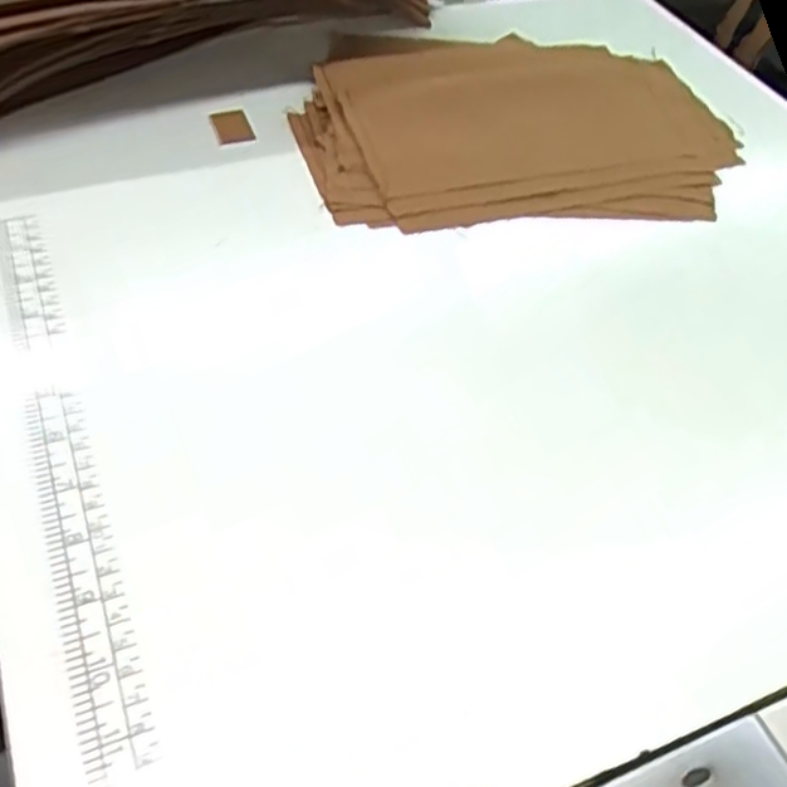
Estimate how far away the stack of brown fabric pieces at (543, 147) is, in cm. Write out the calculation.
Edge pixels: (293, 133), (733, 133)
Actual span: about 27.3 cm
Span in the image = 733 - 293 = 440 px
Focal length: about 810 px
Distance = focal length * actual span / span in the image = 810 * 27.3 / 440 = 50.3 cm
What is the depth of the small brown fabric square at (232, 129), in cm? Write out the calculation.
Edge pixels: (213, 130), (250, 124)
Actual span: about 2.3 cm
Span in the image = sqrt((250 - 213)^2 + (130 - 124)^2) = 37 px
Distance = focal length * actual span / span in the image = 810 * 2.3 / 37 = 50.4 cm
